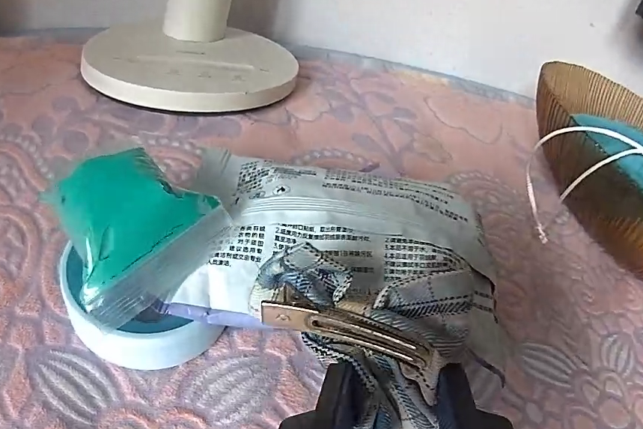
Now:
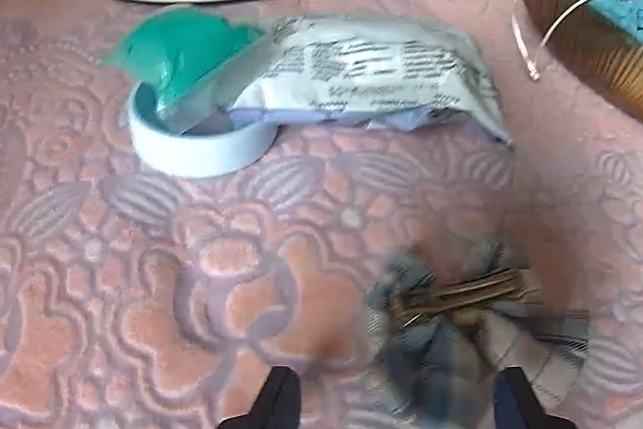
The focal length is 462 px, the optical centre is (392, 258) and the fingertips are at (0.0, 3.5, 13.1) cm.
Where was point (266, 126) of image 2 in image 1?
[211, 326]
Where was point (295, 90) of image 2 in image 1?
[247, 287]
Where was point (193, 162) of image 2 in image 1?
[127, 354]
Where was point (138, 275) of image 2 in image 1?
out of view
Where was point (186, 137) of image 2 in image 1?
[114, 333]
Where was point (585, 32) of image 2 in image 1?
[609, 194]
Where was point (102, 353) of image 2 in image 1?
out of view
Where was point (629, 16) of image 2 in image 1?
out of view
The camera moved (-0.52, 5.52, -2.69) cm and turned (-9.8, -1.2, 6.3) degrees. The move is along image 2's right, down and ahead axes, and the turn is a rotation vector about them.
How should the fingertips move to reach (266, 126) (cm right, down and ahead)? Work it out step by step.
Same point in image 1: (211, 326)
Lens distortion: too large to triangulate
Depth by eye ≈ 17.7 cm
Right of the camera ≈ -5.1 cm
Down from the camera ≈ -5.4 cm
Offset = (right, down, depth) − fingertips = (-5.1, -5.4, 17.7) − (0.0, 3.5, 13.1) = (-5.1, -8.9, 4.6) cm
Is that point where the fingertips would close? no
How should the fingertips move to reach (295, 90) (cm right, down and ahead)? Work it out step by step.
Same point in image 1: (247, 287)
Lens distortion: too large to triangulate
Depth by eye ≈ 17.1 cm
Right of the camera ≈ -3.8 cm
Down from the camera ≈ -6.7 cm
Offset = (right, down, depth) − fingertips = (-3.8, -6.7, 17.1) − (0.0, 3.5, 13.1) = (-3.8, -10.2, 4.0) cm
Is that point where the fingertips would close? no
